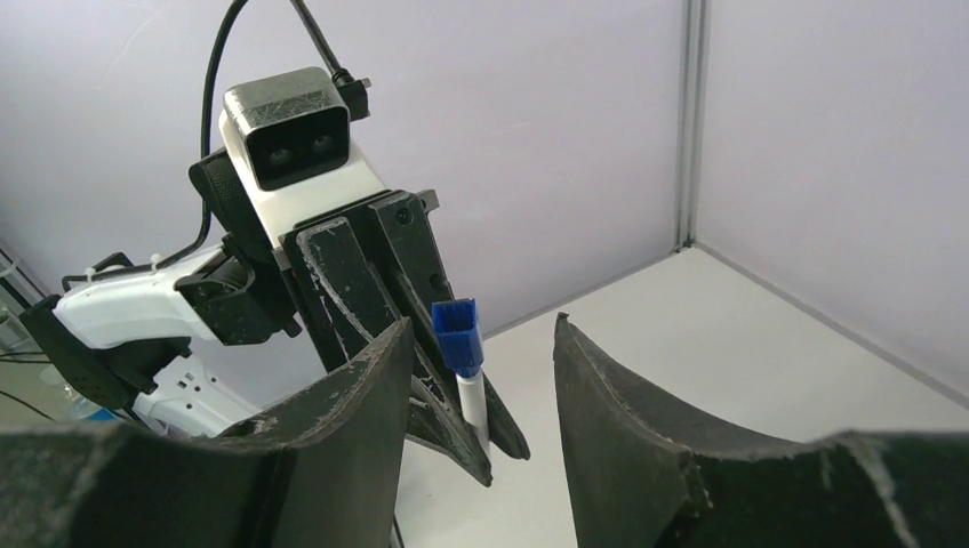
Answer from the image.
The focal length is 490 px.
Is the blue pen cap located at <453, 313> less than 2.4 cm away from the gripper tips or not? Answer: Yes.
